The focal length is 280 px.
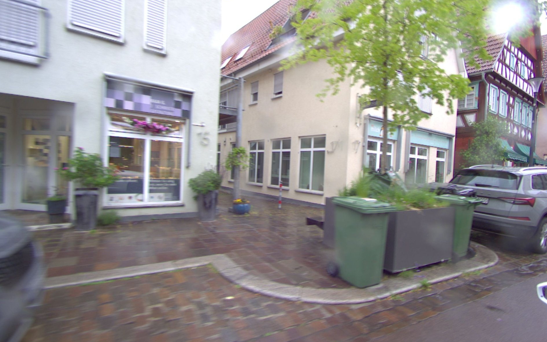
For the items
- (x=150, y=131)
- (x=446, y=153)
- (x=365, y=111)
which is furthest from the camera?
(x=446, y=153)

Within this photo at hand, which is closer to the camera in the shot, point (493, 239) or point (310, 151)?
point (493, 239)

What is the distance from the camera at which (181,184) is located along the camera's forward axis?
279 inches

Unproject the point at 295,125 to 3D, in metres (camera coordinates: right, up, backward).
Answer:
(0.86, 1.70, -11.16)

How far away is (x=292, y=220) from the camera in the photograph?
36.7 ft

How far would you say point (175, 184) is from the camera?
7075 millimetres

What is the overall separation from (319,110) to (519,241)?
257 inches

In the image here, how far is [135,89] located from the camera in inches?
248

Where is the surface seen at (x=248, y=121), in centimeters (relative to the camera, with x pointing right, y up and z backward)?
(-121, 231, -1400)

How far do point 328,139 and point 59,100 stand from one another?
7.36 metres

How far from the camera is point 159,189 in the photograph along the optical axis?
6.88 m

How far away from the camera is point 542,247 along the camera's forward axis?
17.1ft

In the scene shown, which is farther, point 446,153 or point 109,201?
point 446,153

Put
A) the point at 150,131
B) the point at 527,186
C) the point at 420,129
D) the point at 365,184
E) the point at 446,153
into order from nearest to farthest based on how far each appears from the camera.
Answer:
the point at 365,184 → the point at 527,186 → the point at 150,131 → the point at 420,129 → the point at 446,153

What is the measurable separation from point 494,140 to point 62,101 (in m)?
16.3

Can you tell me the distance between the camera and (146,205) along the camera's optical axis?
657cm

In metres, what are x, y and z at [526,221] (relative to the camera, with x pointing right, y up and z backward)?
(4.75, -0.91, -5.31)

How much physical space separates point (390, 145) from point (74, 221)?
1001 cm

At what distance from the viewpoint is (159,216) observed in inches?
264

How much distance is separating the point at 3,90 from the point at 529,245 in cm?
994

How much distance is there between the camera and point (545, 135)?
69.3ft

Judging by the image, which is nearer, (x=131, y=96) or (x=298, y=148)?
(x=131, y=96)

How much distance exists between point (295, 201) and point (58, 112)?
25.3 ft
